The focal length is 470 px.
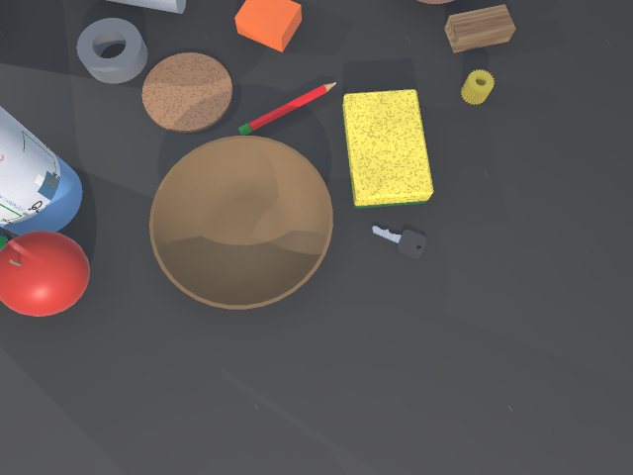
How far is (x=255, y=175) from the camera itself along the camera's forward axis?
0.426m

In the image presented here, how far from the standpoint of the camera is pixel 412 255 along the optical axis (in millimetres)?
414

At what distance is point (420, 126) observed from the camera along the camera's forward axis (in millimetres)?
425

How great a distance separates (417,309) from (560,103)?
0.254 m

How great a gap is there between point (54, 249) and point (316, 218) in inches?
8.13

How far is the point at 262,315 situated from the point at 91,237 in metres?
0.168

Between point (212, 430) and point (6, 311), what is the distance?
203 millimetres

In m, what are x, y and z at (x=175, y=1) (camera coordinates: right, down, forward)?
(-0.139, -0.233, 0.464)

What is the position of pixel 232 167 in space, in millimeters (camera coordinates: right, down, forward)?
(-75, -63, 422)

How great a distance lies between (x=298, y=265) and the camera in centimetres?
39.6

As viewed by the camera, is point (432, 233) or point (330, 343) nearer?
point (330, 343)

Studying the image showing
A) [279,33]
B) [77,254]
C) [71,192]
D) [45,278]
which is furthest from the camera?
[279,33]

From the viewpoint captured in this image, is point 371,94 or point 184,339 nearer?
point 184,339

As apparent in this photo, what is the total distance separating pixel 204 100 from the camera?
1.486 ft

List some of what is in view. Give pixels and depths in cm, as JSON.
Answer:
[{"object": "sponge", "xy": [386, 148], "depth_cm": 41.8}, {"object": "block", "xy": [269, 21], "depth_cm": 45.8}, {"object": "bowl", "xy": [241, 222], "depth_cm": 41.9}]

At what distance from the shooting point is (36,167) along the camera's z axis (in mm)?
356

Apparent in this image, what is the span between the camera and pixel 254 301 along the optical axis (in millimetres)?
373

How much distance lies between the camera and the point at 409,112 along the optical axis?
42.9cm
